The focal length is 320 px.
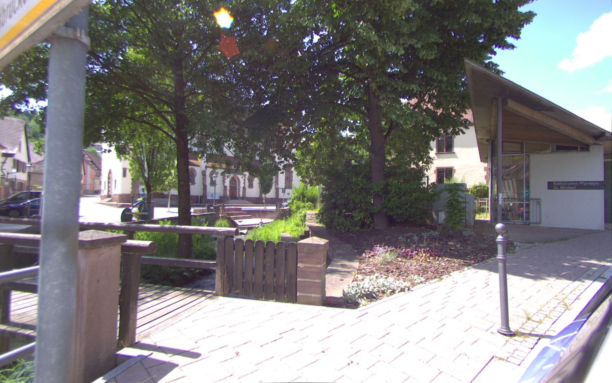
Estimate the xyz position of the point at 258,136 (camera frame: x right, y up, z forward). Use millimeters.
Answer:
(-1697, 1926, 12289)

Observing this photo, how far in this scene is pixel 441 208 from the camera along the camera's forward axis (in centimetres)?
1108

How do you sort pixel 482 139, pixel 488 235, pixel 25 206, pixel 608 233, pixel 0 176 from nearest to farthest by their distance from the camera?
pixel 488 235 < pixel 608 233 < pixel 482 139 < pixel 25 206 < pixel 0 176

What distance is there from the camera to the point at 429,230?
972cm

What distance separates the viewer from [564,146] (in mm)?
13666

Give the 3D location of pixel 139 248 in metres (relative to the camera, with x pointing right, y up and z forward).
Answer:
(-5.57, -1.99, 10.87)

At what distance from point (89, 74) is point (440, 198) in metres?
10.9

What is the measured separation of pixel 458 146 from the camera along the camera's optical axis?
99.8ft

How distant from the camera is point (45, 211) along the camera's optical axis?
23.8 metres

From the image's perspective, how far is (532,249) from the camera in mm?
7091

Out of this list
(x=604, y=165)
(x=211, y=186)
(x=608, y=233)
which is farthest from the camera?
(x=211, y=186)

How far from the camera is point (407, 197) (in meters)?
10.5

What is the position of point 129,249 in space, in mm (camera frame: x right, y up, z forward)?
(-5947, -2032, 10895)

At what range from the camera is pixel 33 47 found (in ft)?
4.74

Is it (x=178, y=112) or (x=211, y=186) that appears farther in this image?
(x=211, y=186)

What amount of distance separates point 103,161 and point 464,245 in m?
64.0

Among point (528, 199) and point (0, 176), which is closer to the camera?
point (528, 199)

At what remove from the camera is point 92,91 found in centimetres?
147

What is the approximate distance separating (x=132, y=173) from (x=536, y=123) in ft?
78.6

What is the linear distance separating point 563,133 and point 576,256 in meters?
7.64

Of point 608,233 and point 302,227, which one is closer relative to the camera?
point 608,233

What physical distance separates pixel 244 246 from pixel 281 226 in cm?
423

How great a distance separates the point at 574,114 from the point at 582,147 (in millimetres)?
3703
